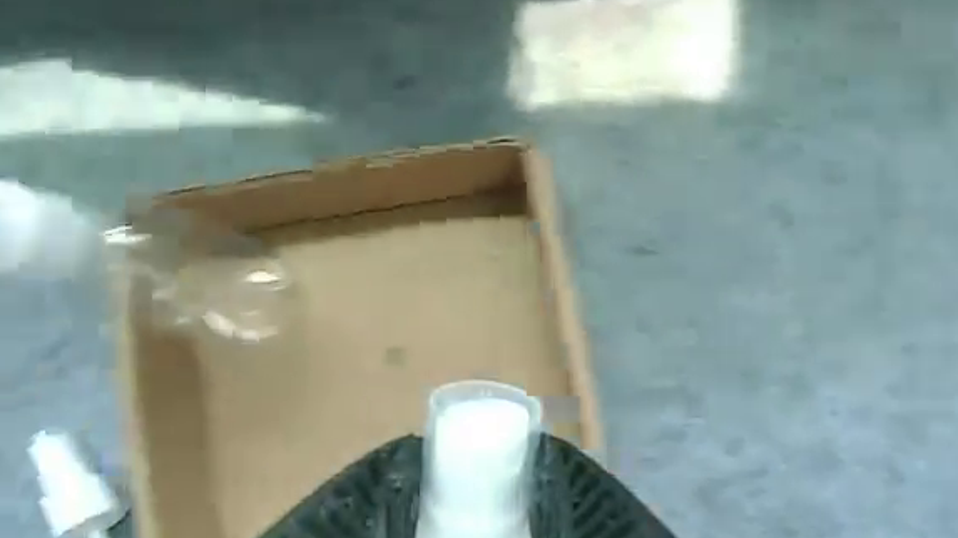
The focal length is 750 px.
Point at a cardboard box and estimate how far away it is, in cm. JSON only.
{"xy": [423, 256], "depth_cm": 28.3}
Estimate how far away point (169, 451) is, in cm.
26.1
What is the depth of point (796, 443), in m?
0.265
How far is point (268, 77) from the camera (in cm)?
29.6
